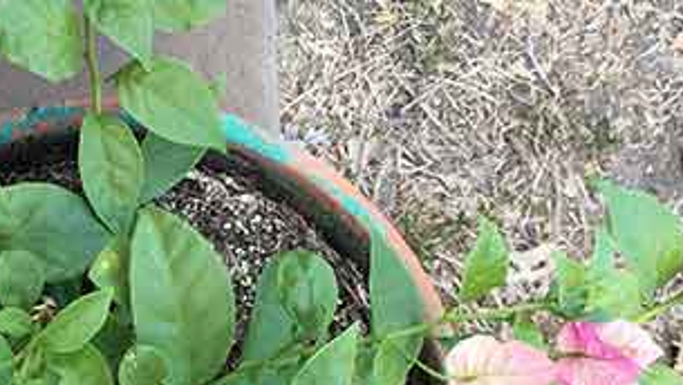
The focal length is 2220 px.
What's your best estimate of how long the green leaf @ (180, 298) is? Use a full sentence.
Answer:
The length of the green leaf @ (180, 298) is about 68 mm.
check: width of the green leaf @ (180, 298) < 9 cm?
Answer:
yes
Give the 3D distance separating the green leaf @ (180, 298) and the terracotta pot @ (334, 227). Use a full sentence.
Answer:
The direct distance between the green leaf @ (180, 298) and the terracotta pot @ (334, 227) works out to 193 mm.
